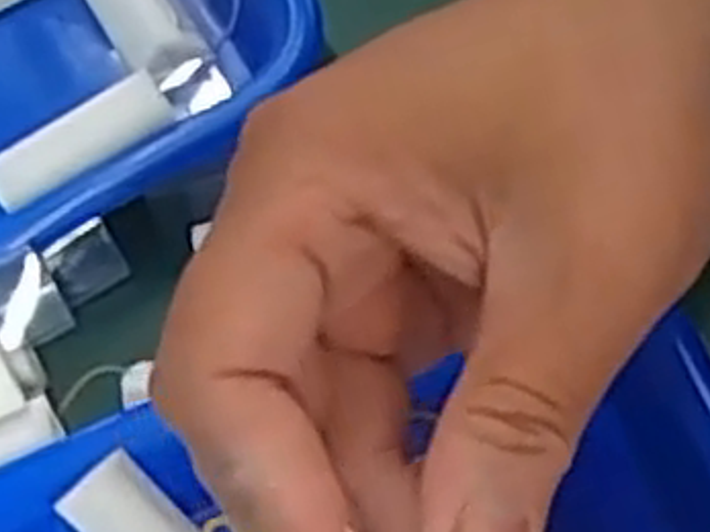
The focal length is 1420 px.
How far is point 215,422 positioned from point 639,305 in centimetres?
6.3

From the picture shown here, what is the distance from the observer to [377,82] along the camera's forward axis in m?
0.208

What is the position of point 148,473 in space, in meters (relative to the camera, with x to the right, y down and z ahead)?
(-0.043, 0.044, 0.299)

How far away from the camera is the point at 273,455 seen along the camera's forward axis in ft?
0.646

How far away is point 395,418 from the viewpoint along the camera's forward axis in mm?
232

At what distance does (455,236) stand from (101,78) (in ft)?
0.788

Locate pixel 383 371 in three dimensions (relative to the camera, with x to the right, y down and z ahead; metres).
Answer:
(0.005, 0.017, 0.233)

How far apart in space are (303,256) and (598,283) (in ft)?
0.139

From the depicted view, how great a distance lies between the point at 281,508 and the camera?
196mm

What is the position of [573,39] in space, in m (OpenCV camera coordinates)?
(0.032, -0.033, 0.208)

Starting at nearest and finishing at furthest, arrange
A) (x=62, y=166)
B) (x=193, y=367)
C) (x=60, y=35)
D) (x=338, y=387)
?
(x=193, y=367) → (x=338, y=387) → (x=62, y=166) → (x=60, y=35)

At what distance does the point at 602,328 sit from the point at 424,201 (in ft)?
0.103

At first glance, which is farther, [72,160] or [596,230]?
[72,160]

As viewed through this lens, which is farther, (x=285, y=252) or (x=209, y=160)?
(x=209, y=160)

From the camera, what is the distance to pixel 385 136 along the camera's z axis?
20.2cm

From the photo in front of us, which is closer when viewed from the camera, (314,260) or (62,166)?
(314,260)

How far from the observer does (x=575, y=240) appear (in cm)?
20.1

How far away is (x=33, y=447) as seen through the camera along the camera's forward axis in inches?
12.24

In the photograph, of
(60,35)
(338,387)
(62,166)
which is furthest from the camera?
(60,35)

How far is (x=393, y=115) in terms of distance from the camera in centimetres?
20.3

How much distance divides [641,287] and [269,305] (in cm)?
5.4

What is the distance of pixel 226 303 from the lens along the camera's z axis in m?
0.198
